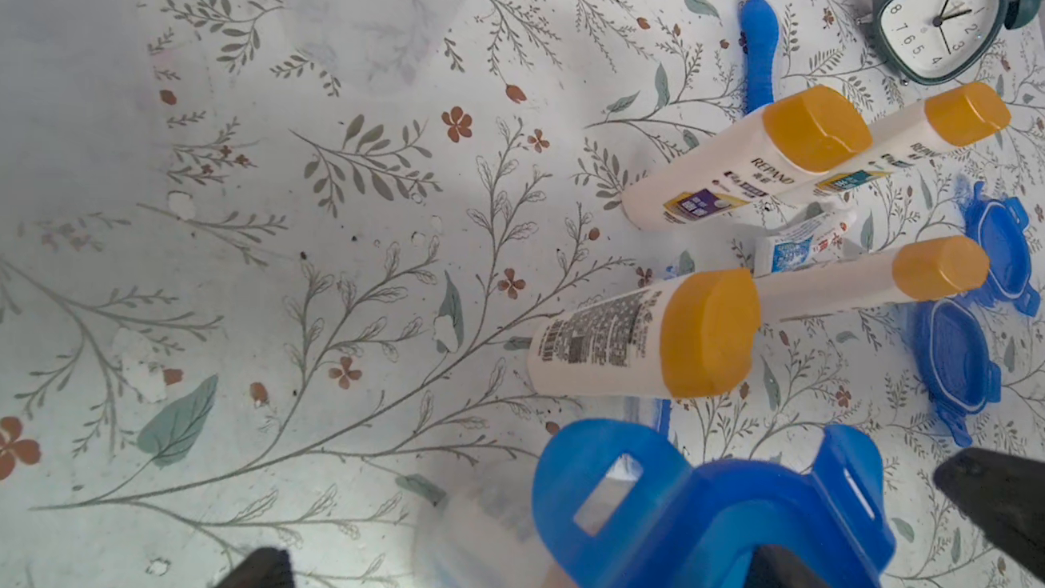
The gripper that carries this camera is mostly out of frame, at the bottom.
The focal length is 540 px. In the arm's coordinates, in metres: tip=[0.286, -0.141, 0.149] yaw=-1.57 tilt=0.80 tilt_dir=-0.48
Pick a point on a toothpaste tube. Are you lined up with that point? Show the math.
Toothpaste tube: at (799, 240)
Where the gripper would land if lowered vertically: (385, 475)
Gap right in the image: about 0.262 m
Gap up in the image: about 0.124 m
Image right, in the arm's axes = (cos(yaw), sin(yaw)) = (cos(-1.57), sin(-1.57)) = (0.001, -1.000)
Image up, in the arm's axes = (-sin(yaw), cos(yaw)) = (1.000, 0.001)
Move = gap right * image right + gap up * image up = 0.262 * (0.001, -1.000) + 0.124 * (1.000, 0.001) = (0.124, -0.262) m
Goal = tip + move = (0.286, -0.141) + (0.124, -0.262) = (0.410, -0.403) m
Length of the move = sqrt(0.124^2 + (-0.262)^2) = 0.290 m
Lined up (within 0.02 m)? 0.290 >= 0.02, so no
